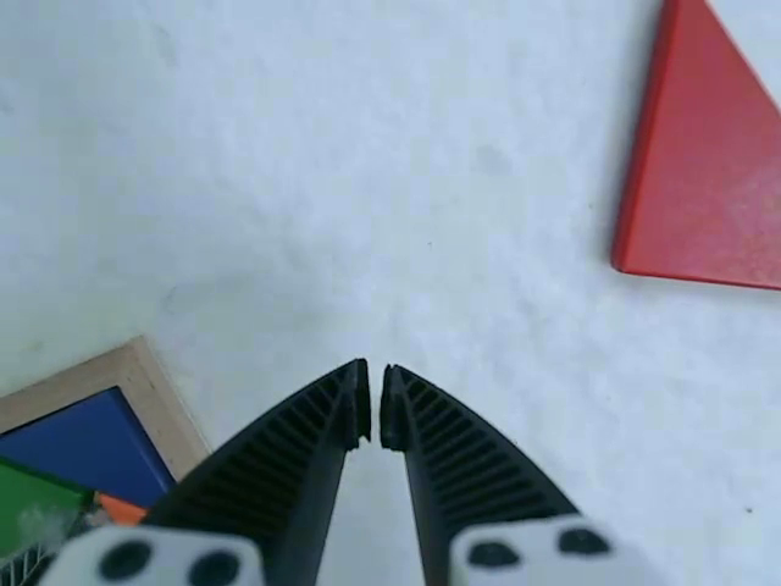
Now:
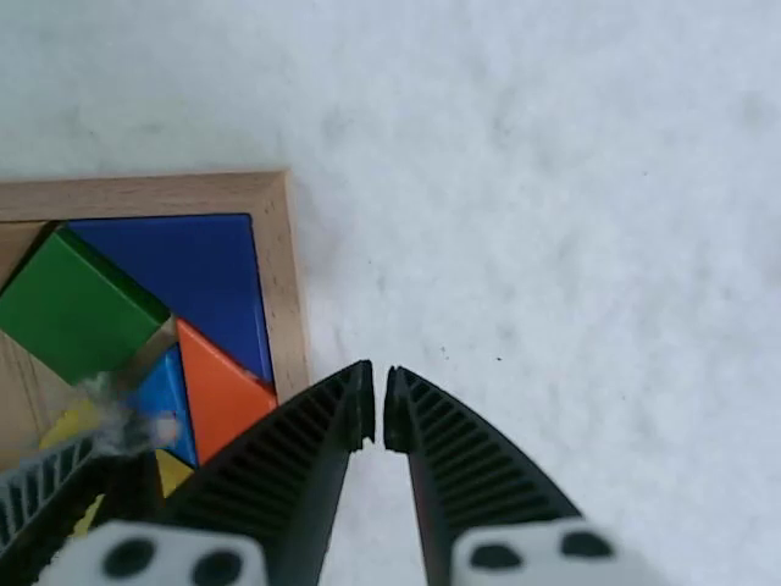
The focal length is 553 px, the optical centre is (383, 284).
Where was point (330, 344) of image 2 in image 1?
hidden
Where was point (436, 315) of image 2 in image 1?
hidden
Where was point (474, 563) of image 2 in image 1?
on the gripper
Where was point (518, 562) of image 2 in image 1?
on the gripper
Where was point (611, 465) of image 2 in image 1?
hidden
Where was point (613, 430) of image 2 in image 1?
hidden
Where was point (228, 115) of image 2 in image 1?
[80, 314]
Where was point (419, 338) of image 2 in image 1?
hidden
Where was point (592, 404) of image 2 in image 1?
hidden
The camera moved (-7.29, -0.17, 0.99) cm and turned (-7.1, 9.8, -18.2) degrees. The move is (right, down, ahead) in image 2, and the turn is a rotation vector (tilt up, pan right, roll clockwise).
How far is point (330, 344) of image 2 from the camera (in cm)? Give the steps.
In image 1: hidden, so can't triangulate
Depth by eye ≈ 15.7 cm
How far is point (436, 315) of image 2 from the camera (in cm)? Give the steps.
In image 1: hidden, so can't triangulate
Depth by eye ≈ 15.1 cm
